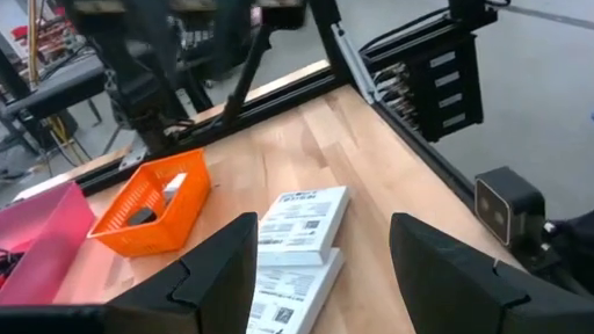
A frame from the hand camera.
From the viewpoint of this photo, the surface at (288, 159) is 21.1 inches away.
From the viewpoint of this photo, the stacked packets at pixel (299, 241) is 13.3 inches away.
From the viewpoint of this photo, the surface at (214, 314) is 2.5 inches away.
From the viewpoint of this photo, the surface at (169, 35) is 10.3 inches away.
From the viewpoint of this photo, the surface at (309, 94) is 26.0 inches away.
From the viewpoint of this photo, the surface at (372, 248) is 13.7 inches away.
